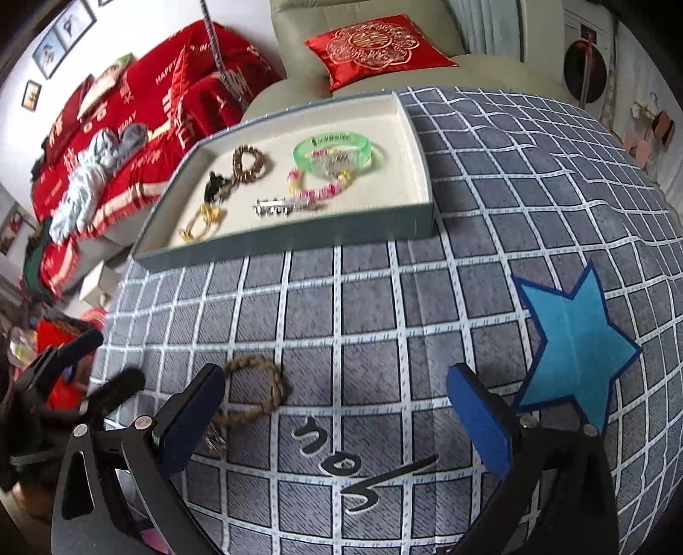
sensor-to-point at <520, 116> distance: 0.22 m
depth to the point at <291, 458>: 0.13 m
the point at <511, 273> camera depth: 0.15 m
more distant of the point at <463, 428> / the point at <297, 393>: the point at <297, 393>
